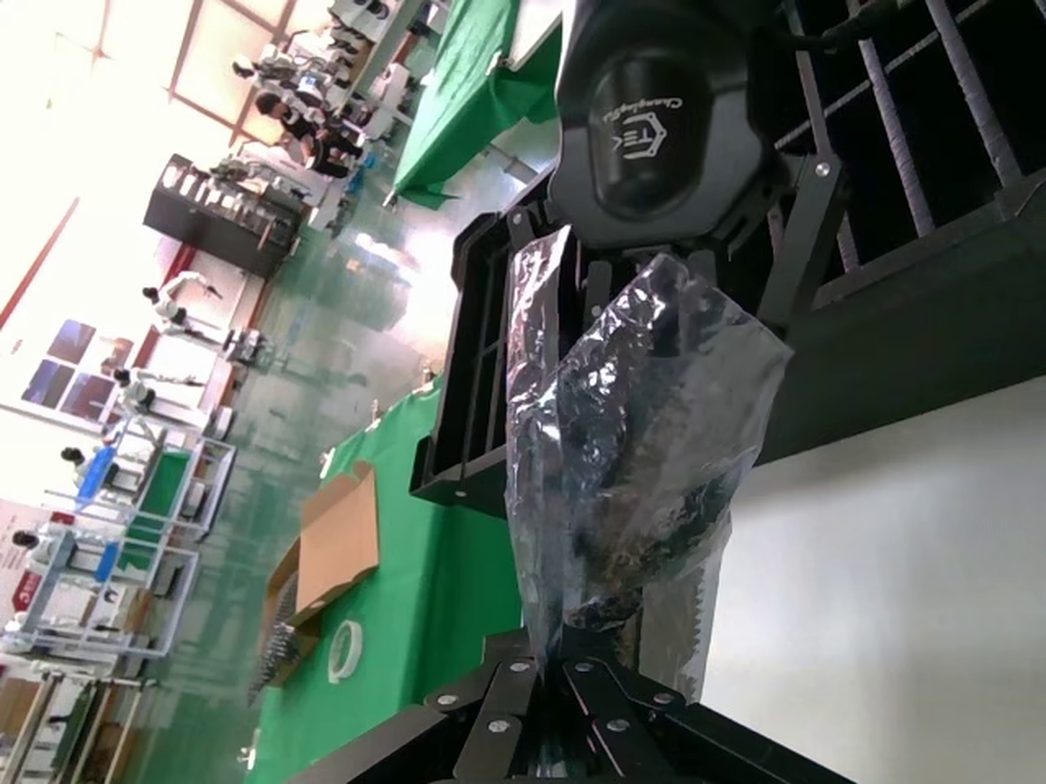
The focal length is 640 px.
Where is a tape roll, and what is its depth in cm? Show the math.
Position in the image: (344, 662)
Edges: (345, 621), (345, 678)
Size in the image = 678 − 621 = 57 px
Real size ≈ 9.0 cm
Depth = focal length × real size ÷ size in the image = 640 × 9.0 ÷ 57 = 101.1 cm
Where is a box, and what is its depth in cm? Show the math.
Position in the image: (332, 556)
Edges: (296, 630), (372, 467)
Size in the image = √((372 − 296)² + (630 − 467)²) = 180 px
Real size ≈ 31.5 cm
Depth = focal length × real size ÷ size in the image = 640 × 31.5 ÷ 180 = 112.0 cm
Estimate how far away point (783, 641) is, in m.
0.432
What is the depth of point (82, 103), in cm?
709.4
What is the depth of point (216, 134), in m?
7.634
